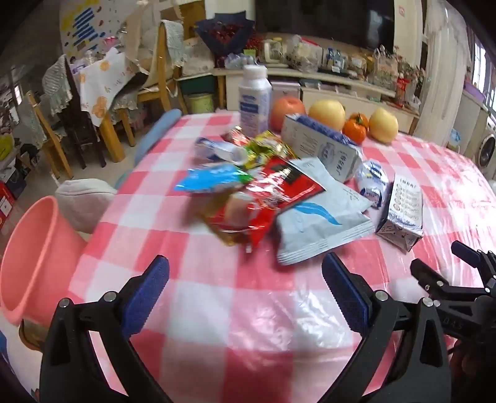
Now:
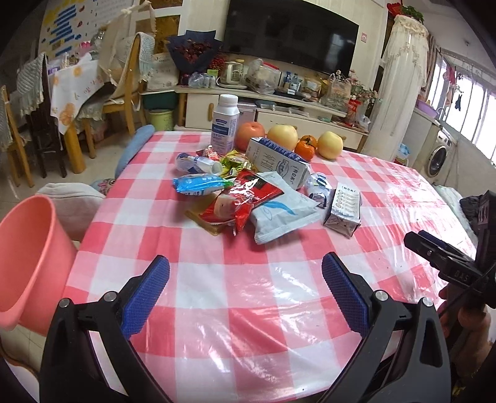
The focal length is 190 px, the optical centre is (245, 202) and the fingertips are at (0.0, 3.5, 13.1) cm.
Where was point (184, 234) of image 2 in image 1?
[191, 241]
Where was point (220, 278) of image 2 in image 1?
[226, 306]
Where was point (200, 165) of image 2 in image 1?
[218, 152]
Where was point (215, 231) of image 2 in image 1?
[229, 240]
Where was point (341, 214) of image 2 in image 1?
[400, 222]
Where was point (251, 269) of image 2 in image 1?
[269, 297]
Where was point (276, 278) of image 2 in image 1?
[300, 311]
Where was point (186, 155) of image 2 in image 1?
[202, 141]
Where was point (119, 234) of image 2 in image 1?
[121, 238]
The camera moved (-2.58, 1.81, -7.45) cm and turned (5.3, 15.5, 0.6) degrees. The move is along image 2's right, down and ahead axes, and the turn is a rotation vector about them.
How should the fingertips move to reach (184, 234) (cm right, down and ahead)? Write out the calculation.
In image 1: (191, 241)
Lens distortion: small
Corrected for the turn = (191, 241) rotated by (-5.3, -15.5, -0.6) degrees = (127, 267)
Shift in x = 127 - 184 = -57 px
Pixels from centre = 127 - 245 = -118 px
Depth = (focal length · move right - pixels from centre · move ahead) / shift = (190 · (-2.58) - (-118) · (-7.45)) / (-57) = (-490.2 - 879.1) / (-57) = -1369.3 / (-57) = 24.0 cm
Right of the camera ≈ -8.0 cm
Down from the camera ≈ 4.2 cm
From the fingertips = (right, down, depth) - fingertips = (-8.0, 4.2, 24.0) - (0.0, 3.5, 13.1) = (-8.0, 0.7, 10.9) cm
Between the fingers? no
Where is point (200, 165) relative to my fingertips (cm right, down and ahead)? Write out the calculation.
In image 1: (218, 152)
Lens distortion: small
Corrected for the turn = (218, 152) rotated by (-5.3, -15.5, -0.6) degrees = (163, 168)
Shift in x = 163 - 200 = -37 px
Pixels from centre = 163 - 245 = -82 px
Depth = (focal length · move right - pixels from centre · move ahead) / shift = (190 · (-2.58) - (-82) · (-7.45)) / (-37) = (-490.2 - 610.9) / (-37) = -1101.1 / (-37) = 29.8 cm
Right of the camera ≈ -7.2 cm
Down from the camera ≈ -5.9 cm
From the fingertips = (right, down, depth) - fingertips = (-7.2, -5.9, 29.8) - (0.0, 3.5, 13.1) = (-7.2, -9.4, 16.7) cm
Between the fingers? no
